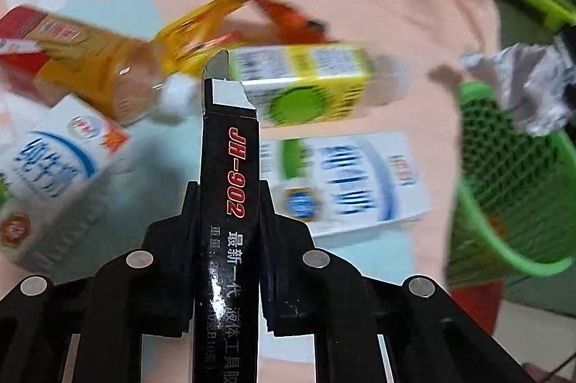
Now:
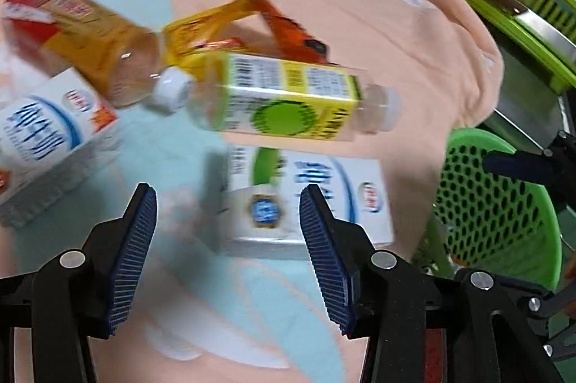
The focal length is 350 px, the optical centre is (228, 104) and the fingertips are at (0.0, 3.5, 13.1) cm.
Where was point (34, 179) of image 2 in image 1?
[55, 219]
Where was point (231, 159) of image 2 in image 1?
[256, 158]
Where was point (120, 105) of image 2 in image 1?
[127, 124]
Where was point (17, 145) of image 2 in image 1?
[30, 185]
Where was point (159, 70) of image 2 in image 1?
[161, 79]
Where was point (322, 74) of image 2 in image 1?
[329, 53]
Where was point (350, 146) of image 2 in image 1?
[368, 122]
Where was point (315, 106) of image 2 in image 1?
[328, 87]
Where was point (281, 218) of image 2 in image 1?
[319, 209]
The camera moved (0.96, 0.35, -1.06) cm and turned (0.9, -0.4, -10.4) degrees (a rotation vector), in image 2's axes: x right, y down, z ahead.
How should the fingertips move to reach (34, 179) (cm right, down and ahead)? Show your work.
In image 1: (55, 219)
Lens distortion: too large to triangulate
Estimated depth ≈ 18.0 cm
Right of the camera ≈ -11.4 cm
Down from the camera ≈ 4.5 cm
From the fingertips = (right, down, depth) − fingertips = (-11.4, 4.5, 18.0) − (0.0, 3.5, 13.1) = (-11.4, 1.0, 4.9) cm
Between the fingers? no
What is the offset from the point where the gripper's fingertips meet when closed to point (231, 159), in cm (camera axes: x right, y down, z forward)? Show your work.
In image 1: (256, 158)
Lens distortion: small
Without the rotation = (256, 158) rotated by (-0.9, 0.4, 10.4) degrees = (248, 168)
Parallax in x = 248 − 231 = 17 px
Pixels from centre = 248 − 228 = 20 px
Depth = (focal length × move right − pixels from centre × move ahead) ÷ parallax = (350 × 0.96 − 20 × (-1.06)) ÷ 17 = (336 − (-21.2)) ÷ 17 = 357.2 ÷ 17 = 21.0 cm
Right of the camera = (x − centre x) × depth ÷ focal length = (231 − 228) × 21.0 ÷ 350 = 0.2 cm
Down from the camera = (y − centre y) × depth ÷ focal length = (159 − 104) × 21.0 ÷ 350 = 3.3 cm
From the fingertips = (right, down, depth) − fingertips = (0.2, 3.3, 21.0) − (0.0, 3.5, 13.1) = (0.2, -0.2, 7.9) cm
Between the fingers? no
